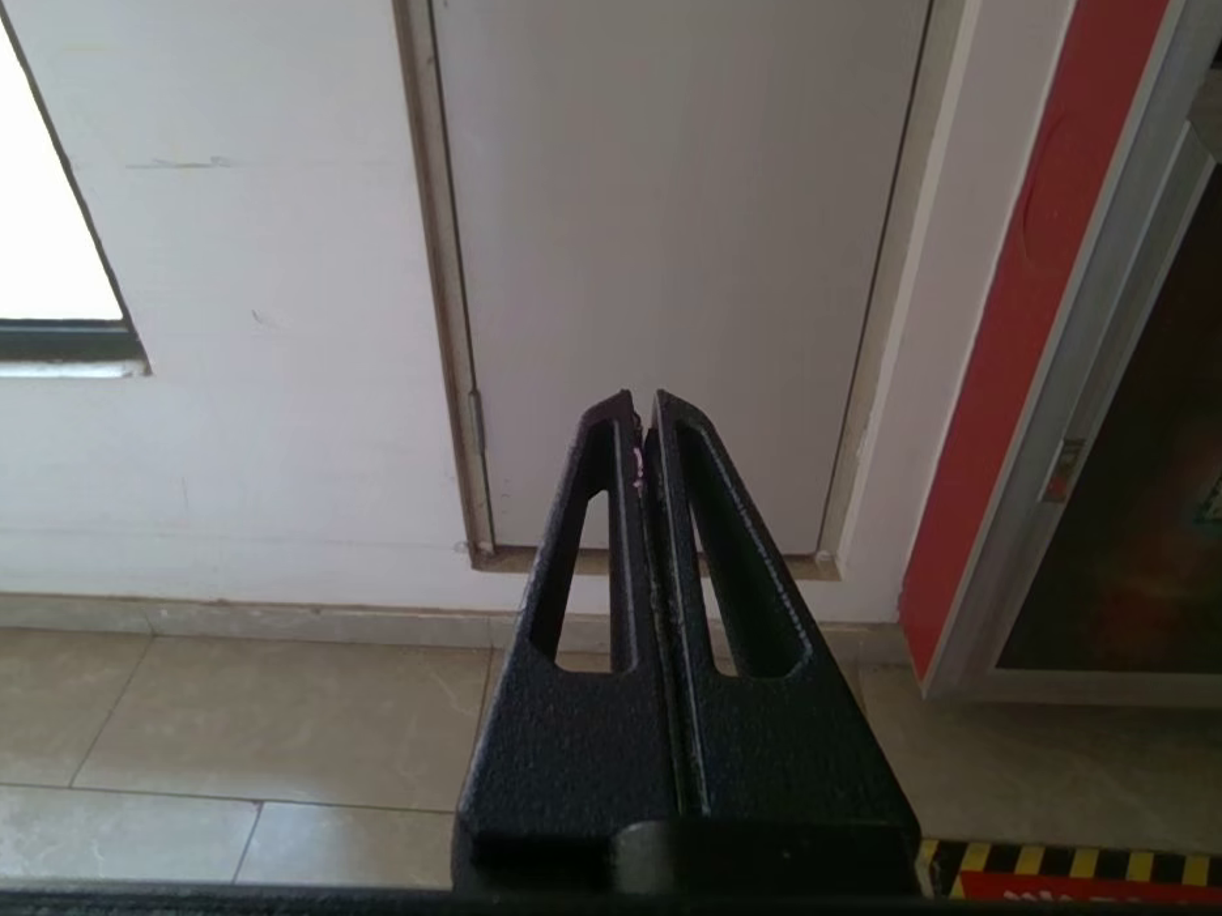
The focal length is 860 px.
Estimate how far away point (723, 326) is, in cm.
108.8
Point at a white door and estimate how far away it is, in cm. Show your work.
Pixel: (669, 238)
Edges: (462, 265), (876, 265)
Apparent size = 876 - 462 = 414 px
Real size ≈ 50.2 cm
Depth = focal length * real size / apparent size = 860 * 50.2 / 414 = 104.3 cm
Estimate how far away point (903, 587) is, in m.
1.277
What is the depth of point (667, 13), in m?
0.869
